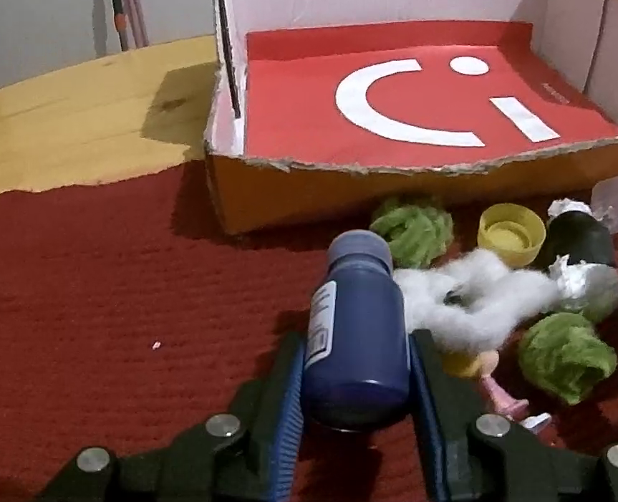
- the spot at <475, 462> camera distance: 71 mm.
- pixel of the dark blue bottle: <356, 329>
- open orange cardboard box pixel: <427, 185>
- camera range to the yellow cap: 184 mm.
